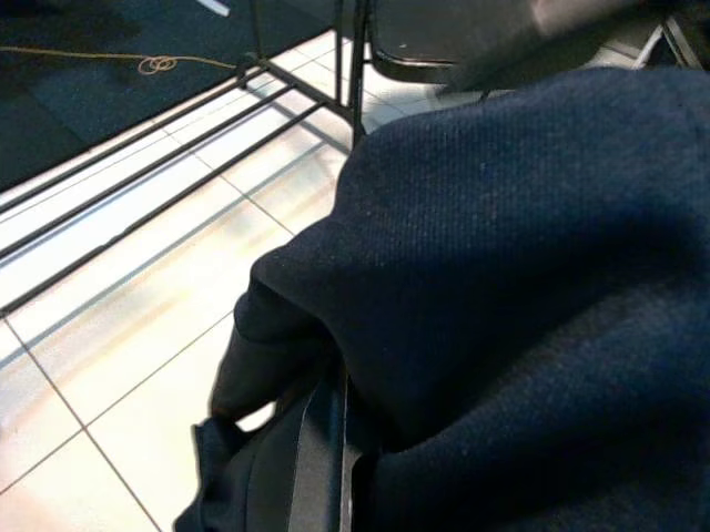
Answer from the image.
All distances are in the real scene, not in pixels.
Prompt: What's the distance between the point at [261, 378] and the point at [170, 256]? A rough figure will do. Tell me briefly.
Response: Just about 0.91 meters.

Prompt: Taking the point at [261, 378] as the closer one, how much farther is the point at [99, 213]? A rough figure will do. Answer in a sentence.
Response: That's about 0.88 meters.

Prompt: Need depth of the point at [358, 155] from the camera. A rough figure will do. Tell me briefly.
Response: Maybe 0.07 meters.

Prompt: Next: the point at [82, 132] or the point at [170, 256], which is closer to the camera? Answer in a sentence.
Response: I'd say the point at [170, 256].

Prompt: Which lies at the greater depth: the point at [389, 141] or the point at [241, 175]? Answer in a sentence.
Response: It would be the point at [241, 175].

